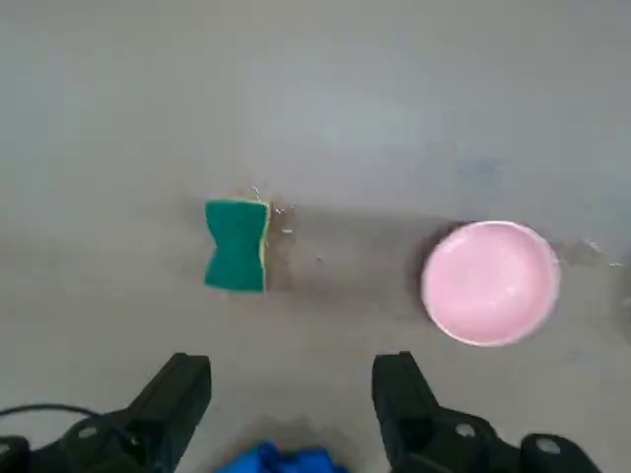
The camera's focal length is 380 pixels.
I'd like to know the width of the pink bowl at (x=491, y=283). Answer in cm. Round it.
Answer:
Roughly 14 centimetres.
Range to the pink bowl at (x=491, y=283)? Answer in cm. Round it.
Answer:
Maybe 43 centimetres.
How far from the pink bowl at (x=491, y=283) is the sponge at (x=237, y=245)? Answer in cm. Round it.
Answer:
Looks like 29 centimetres.
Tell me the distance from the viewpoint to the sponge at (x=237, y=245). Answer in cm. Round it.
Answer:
Around 42 centimetres.
